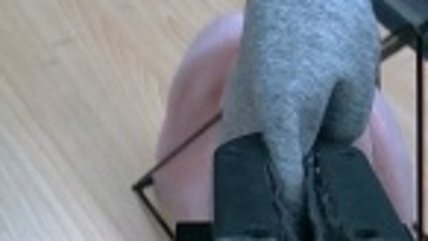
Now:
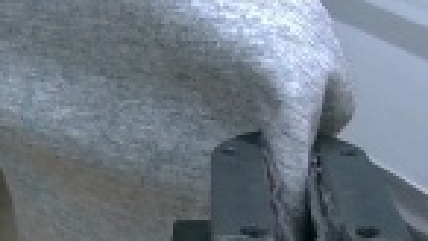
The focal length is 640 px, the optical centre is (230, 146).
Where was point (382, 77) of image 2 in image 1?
out of view
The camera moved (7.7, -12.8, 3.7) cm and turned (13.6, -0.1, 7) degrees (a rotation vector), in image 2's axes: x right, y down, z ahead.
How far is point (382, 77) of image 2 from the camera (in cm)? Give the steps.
In image 1: out of view, so can't triangulate
Depth by eye ≈ 156.7 cm
